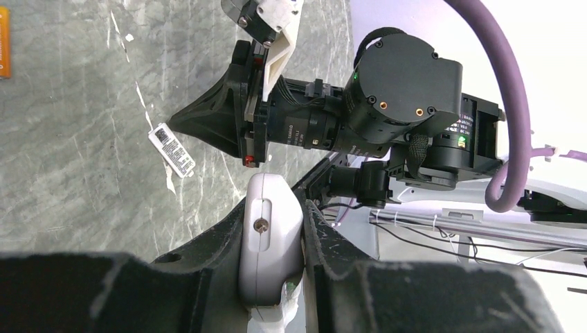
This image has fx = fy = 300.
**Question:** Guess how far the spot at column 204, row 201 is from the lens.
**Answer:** Around 35 cm.

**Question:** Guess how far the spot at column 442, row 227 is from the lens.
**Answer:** Around 83 cm.

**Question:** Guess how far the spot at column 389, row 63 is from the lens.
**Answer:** Around 18 cm.

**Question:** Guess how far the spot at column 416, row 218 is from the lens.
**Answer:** Around 87 cm.

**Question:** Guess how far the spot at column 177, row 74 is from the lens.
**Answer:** Around 31 cm.

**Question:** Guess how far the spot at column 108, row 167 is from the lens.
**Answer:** Around 25 cm.

